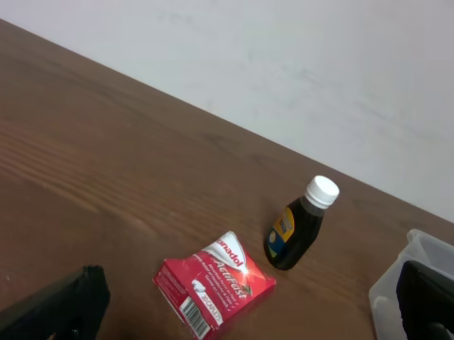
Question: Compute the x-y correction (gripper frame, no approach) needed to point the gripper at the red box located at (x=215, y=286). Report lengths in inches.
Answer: Left 1.0 in / down 4.9 in.

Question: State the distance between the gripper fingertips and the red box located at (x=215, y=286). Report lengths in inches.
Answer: 6.7 in.

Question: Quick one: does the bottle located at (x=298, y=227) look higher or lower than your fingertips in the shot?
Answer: Higher.

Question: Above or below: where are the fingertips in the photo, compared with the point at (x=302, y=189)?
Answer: Below.

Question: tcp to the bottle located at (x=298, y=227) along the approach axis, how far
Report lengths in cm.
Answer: 19.1 cm.

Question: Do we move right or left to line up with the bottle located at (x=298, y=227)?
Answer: Right.

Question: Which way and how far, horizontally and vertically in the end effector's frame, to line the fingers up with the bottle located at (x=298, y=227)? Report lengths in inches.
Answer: Right 2.2 in / down 4.8 in.

